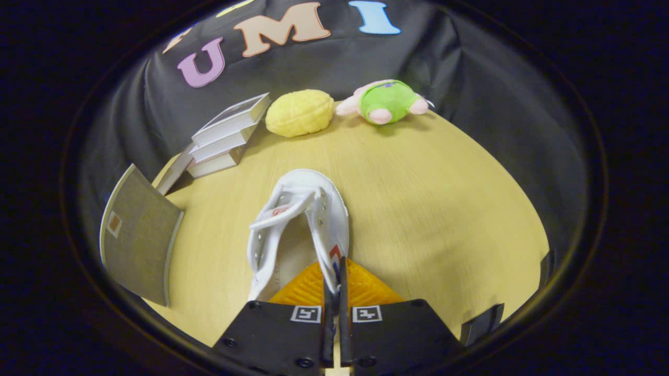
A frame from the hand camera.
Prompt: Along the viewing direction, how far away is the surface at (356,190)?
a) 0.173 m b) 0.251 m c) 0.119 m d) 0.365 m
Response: b)

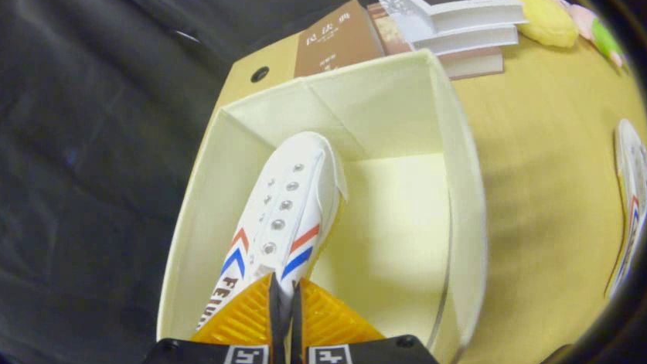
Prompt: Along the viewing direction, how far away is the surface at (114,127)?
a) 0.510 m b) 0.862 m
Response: a)

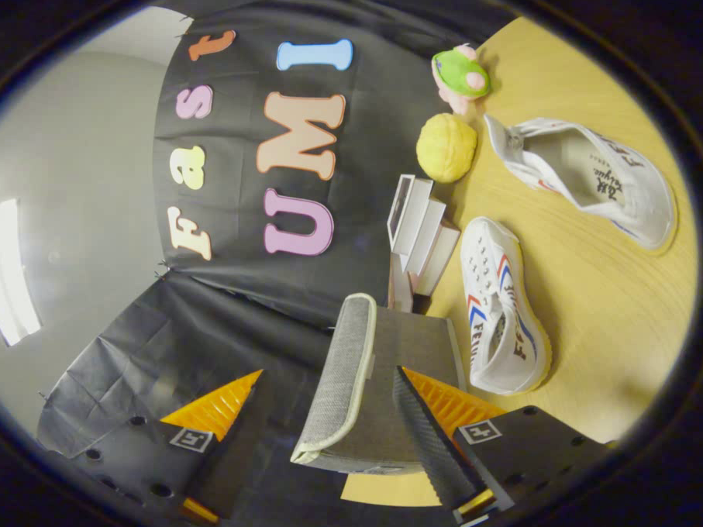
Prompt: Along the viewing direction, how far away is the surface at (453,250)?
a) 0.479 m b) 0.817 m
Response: a)

